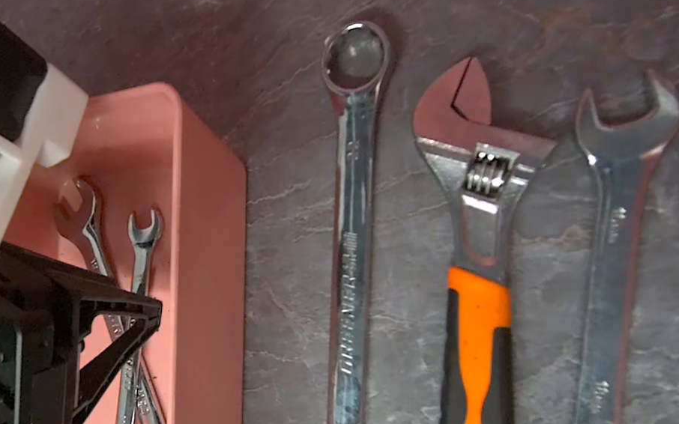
* **depth at point [674, 330] (cm):** 23
* **depth reading for point [443, 292] (cm):** 25
* **sensor-to-point [19, 386] distance (cm):** 15
* **depth order point [50, 362] vs point [535, 205] - farther:** point [535, 205]
* **far object point [672, 290] vs point [6, 288]:** point [672, 290]
